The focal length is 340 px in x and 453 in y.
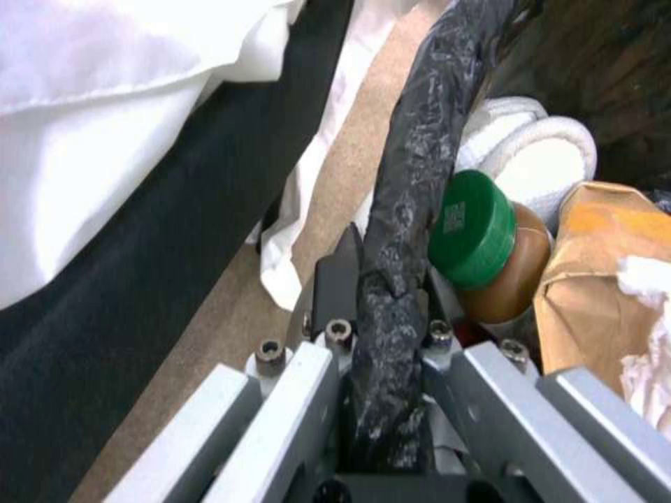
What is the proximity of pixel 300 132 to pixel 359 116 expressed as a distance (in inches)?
15.72

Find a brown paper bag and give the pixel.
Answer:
(595, 279)

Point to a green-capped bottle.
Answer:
(472, 230)

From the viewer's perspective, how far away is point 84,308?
144 mm

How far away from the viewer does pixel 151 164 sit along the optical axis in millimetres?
136

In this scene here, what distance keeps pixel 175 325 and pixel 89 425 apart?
6.5 cm

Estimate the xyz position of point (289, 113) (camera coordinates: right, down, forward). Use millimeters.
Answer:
(-35, -80, 265)

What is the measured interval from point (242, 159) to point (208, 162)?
3.9 cm

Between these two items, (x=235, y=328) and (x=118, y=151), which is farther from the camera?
(x=235, y=328)

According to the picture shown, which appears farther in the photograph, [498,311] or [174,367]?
[174,367]

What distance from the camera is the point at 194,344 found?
444mm

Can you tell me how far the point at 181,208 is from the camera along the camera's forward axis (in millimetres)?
176

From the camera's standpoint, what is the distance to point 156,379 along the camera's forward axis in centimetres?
41.5

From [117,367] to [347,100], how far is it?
1.084ft

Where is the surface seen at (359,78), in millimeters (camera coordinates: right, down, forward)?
(31, -158, 416)

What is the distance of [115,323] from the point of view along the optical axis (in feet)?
0.552

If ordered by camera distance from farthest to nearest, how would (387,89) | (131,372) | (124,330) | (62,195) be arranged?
1. (387,89)
2. (131,372)
3. (124,330)
4. (62,195)

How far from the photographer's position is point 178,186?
6.57 inches

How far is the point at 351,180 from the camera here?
62.2 centimetres
